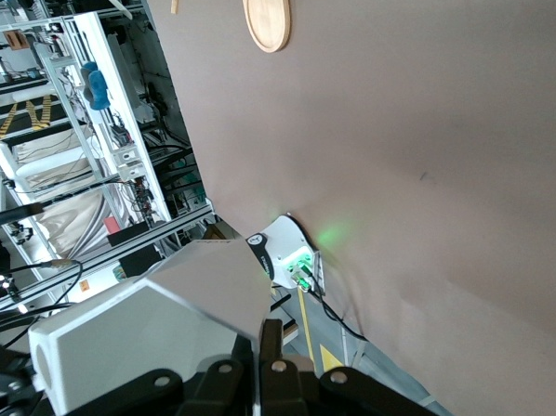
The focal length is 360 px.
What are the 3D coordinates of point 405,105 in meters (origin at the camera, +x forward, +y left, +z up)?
(0.520, -0.187, 0.150)

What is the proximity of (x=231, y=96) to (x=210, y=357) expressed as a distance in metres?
0.900

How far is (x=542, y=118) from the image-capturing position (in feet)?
1.240

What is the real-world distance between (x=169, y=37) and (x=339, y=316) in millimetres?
1052

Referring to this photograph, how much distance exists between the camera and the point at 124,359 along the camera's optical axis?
179 mm

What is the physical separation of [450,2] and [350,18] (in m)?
0.167

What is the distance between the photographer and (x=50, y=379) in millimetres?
159

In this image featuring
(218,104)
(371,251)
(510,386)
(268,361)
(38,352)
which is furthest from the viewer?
(218,104)

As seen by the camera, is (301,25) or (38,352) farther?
(301,25)

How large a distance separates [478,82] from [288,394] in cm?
44.5

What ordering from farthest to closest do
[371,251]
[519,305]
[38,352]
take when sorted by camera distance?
[371,251]
[519,305]
[38,352]

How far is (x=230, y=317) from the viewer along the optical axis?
0.149 m

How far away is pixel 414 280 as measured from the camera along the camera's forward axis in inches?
26.36

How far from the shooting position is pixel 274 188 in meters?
1.007

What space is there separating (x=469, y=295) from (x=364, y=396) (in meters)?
0.554

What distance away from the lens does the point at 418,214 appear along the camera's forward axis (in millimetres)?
588

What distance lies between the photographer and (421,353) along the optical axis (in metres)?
0.742

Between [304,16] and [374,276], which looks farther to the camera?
[374,276]

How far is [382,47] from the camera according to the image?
51.4cm

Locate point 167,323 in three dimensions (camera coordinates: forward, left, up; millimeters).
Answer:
(197, 60, -63)

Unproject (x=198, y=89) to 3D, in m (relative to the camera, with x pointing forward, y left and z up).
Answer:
(1.187, 0.262, 0.391)

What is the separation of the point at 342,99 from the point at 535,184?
329 mm

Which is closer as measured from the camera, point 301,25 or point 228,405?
point 228,405
